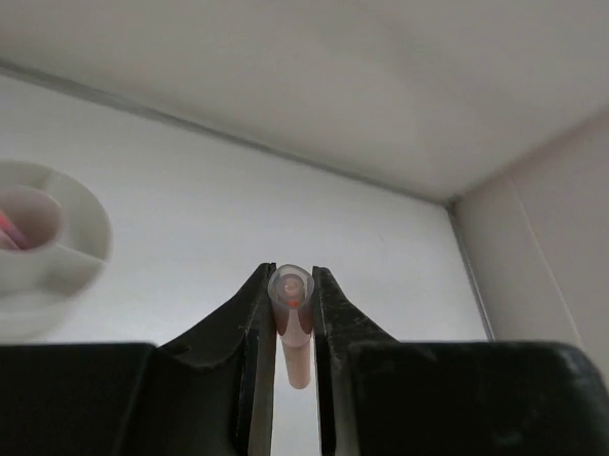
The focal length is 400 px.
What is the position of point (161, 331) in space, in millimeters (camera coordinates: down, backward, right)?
(120, -468, -166)

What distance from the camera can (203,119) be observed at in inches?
25.44

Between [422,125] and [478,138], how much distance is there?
0.138m

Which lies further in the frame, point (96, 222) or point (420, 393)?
point (96, 222)

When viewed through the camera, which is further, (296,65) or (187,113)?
(187,113)

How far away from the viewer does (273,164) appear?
0.702 m

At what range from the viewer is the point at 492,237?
0.942 metres

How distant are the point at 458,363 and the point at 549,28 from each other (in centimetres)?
68.6

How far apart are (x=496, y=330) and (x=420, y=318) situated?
27.3 cm

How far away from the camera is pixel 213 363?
0.194ft

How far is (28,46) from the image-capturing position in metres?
0.502

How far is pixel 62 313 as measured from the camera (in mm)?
379

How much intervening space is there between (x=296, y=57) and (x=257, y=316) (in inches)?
20.83

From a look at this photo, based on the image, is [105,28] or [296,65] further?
[296,65]

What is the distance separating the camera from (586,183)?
2.571 feet

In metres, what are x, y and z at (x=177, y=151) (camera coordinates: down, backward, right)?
(-0.113, -0.596, -0.188)

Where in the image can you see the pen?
(295, 339)

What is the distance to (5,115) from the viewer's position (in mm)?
476

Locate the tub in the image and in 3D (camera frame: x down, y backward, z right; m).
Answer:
[76,247], at (0.018, -0.388, -0.219)
